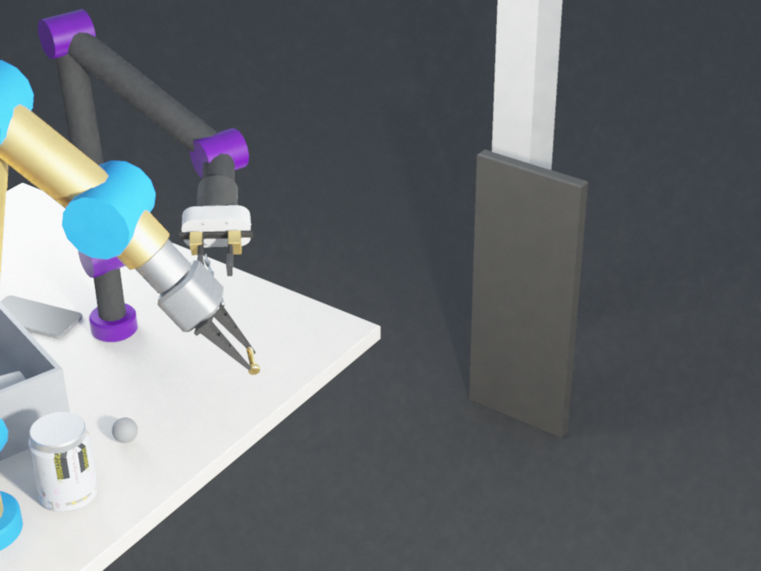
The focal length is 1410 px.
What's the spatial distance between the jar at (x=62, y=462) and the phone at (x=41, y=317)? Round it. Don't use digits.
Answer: Fifty-two centimetres
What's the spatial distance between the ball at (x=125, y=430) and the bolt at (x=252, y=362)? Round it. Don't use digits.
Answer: Fifty centimetres
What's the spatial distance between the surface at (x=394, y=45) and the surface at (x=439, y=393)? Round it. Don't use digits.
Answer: Two hundred twenty-one centimetres
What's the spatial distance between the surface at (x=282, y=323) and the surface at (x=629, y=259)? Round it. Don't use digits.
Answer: One hundred ninety-nine centimetres
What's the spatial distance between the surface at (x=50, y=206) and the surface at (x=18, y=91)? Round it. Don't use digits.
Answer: One hundred twenty centimetres
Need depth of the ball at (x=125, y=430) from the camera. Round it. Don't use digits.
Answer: Two hundred seventeen centimetres
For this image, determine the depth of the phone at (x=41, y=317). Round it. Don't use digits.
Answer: Two hundred forty-seven centimetres
